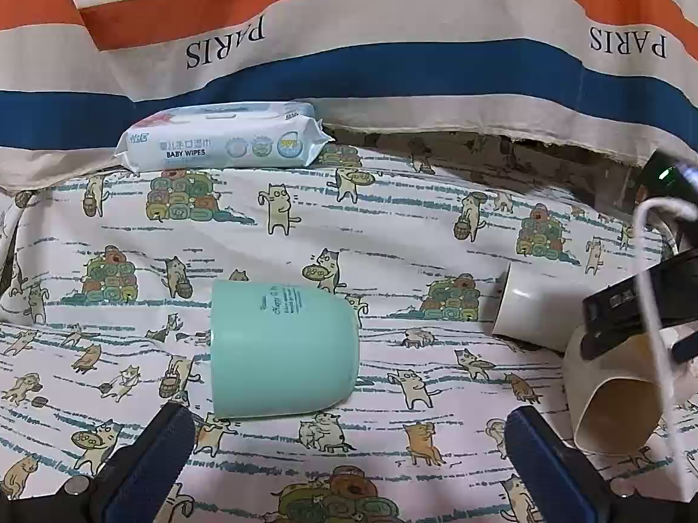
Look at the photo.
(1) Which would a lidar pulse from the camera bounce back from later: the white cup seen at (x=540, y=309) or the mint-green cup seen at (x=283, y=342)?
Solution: the white cup
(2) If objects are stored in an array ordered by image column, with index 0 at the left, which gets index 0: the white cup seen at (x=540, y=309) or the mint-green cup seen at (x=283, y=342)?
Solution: the mint-green cup
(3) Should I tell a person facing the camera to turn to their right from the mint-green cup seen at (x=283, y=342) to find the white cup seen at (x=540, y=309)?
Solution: no
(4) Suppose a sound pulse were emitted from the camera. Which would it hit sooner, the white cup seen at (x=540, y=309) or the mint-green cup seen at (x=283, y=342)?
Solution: the mint-green cup
